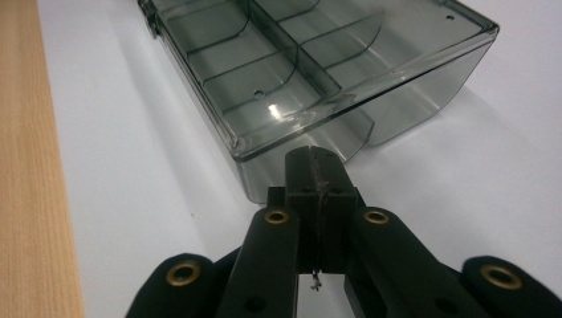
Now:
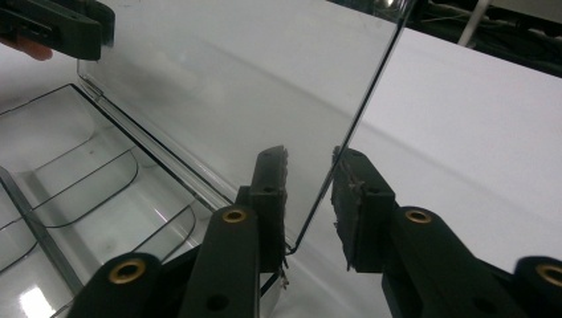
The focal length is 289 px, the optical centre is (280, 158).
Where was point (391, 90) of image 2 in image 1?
out of view
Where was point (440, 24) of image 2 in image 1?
out of view
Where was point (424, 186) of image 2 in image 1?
out of view
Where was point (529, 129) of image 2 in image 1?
out of view
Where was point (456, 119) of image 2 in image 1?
out of view
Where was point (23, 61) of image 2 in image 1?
out of view
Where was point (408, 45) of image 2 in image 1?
out of view
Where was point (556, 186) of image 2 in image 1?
out of view
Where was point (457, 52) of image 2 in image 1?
out of view
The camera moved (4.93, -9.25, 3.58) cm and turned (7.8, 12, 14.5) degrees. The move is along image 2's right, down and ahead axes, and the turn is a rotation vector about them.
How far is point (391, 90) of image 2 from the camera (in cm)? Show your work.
In image 1: out of view, so can't triangulate
Estimated depth ≈ 25.2 cm
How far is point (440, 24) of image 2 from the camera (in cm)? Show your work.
In image 1: out of view, so can't triangulate
Estimated depth ≈ 161.6 cm
